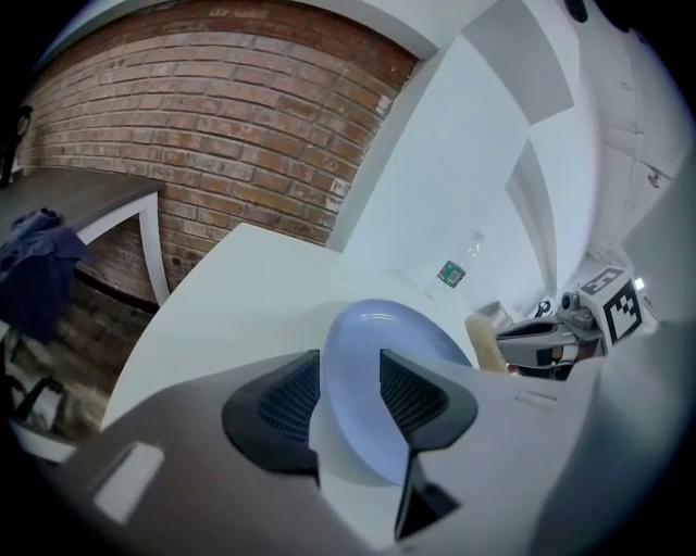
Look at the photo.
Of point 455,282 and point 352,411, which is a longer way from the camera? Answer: Point 455,282.
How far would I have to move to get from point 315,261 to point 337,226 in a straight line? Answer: 234 millimeters.
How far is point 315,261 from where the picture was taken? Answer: 340 millimeters.
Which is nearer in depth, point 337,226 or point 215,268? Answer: Point 215,268.
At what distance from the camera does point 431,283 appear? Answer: 455 millimeters.
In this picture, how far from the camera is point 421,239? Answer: 453 millimeters.
